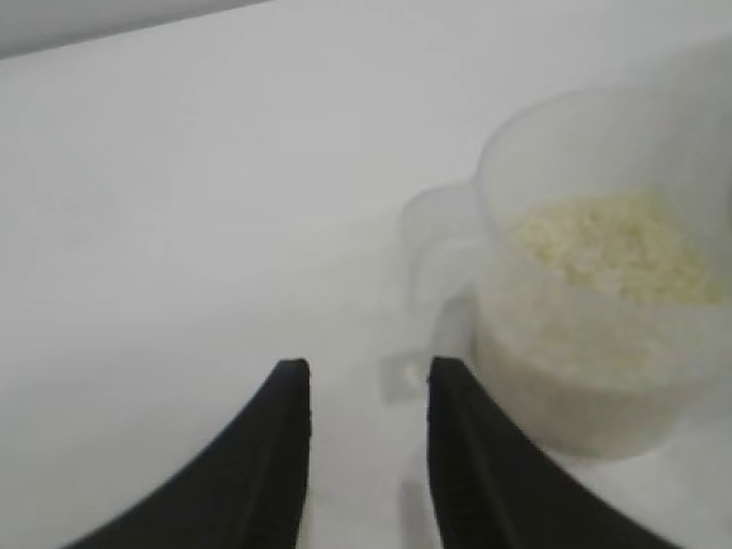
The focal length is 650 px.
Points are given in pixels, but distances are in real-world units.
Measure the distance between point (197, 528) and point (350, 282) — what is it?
0.17m

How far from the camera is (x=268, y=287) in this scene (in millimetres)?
239

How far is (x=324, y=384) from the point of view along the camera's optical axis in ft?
0.69

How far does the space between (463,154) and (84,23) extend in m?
0.23

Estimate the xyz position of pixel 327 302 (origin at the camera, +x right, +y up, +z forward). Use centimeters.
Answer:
(-1.3, -1.0, 23.2)

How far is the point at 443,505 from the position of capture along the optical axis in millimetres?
107

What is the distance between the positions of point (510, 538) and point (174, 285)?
196mm

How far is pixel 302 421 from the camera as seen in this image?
0.358ft

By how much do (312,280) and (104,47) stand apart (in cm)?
20.8

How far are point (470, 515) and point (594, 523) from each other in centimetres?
1.9

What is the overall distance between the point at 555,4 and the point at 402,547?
29.2 cm

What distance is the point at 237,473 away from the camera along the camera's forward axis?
8.3 centimetres

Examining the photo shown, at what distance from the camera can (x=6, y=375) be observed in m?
0.22

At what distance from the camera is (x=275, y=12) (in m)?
0.37

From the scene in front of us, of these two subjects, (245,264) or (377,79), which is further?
(377,79)

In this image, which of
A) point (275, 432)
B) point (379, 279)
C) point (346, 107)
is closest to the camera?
point (275, 432)

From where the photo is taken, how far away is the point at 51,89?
0.34m

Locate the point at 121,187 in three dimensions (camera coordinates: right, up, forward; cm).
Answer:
(-10.5, 3.8, 28.2)

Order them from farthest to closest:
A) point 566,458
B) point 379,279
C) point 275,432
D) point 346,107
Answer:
point 346,107 > point 379,279 > point 566,458 > point 275,432

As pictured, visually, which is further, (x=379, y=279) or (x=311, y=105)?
(x=311, y=105)

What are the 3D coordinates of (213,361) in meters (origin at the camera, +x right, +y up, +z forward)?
(-0.051, -0.029, 0.219)

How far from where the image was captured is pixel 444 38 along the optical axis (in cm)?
33.5

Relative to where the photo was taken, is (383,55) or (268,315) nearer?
(268,315)
